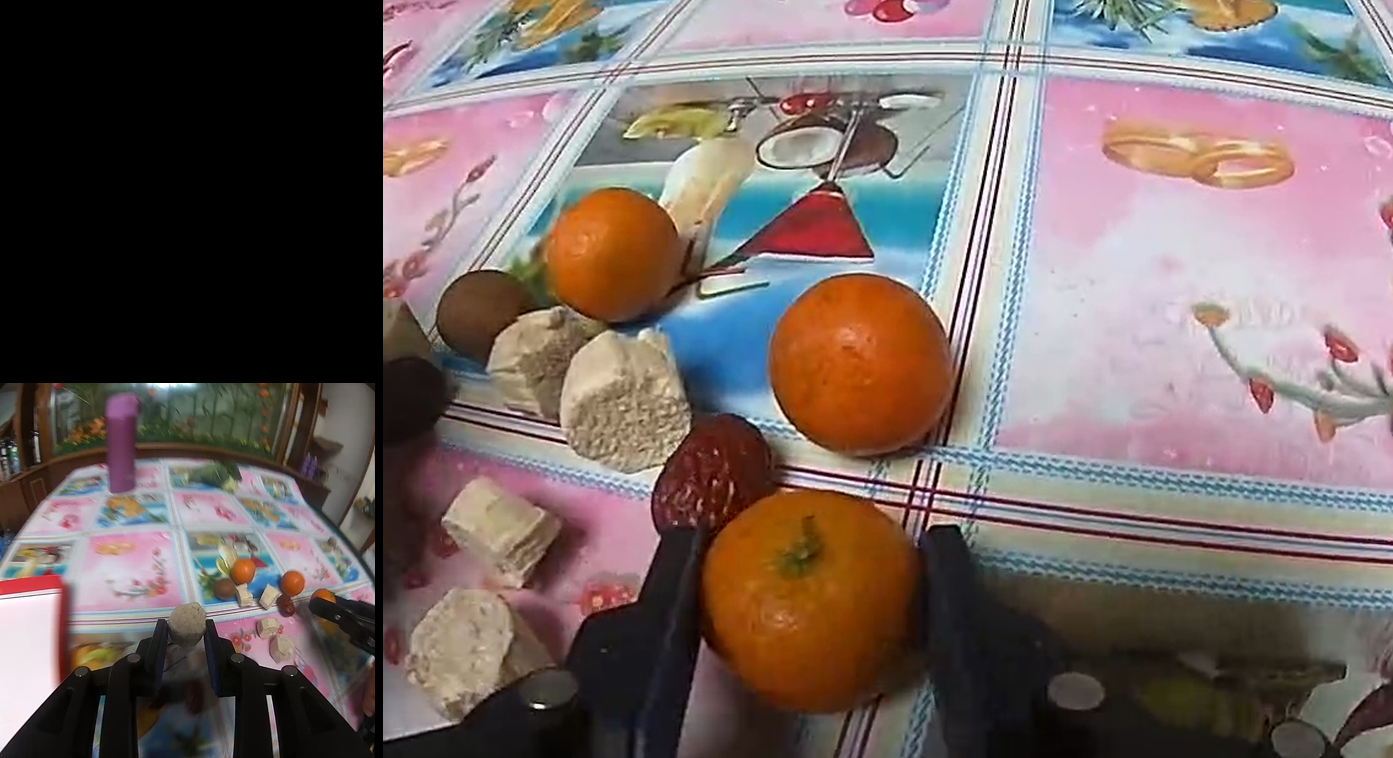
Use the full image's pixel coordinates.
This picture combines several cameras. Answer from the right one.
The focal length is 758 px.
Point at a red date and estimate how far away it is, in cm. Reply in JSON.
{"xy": [713, 469], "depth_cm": 13.3}
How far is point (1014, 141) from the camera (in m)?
0.195
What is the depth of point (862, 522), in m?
0.110
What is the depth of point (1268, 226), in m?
0.158
